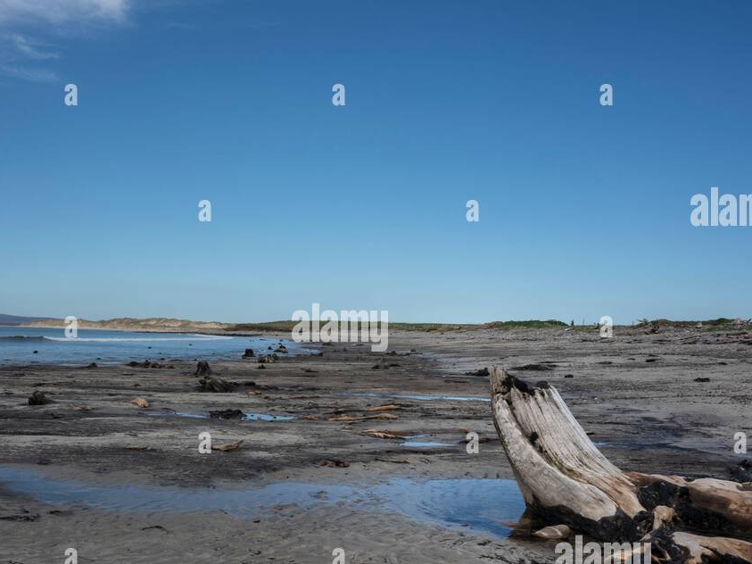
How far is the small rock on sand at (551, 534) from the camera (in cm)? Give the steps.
Endpoints: (533, 533), (571, 534)
Actual size ~ 40.6 cm
Size in pixels = sqrt((571 - 533)**2 + (534 - 533)**2) = 38 px
Focal length ~ 660 px
Distance = focal length * actual size / size in pixels = 660 * 40.6 / 38 = 705.2 cm
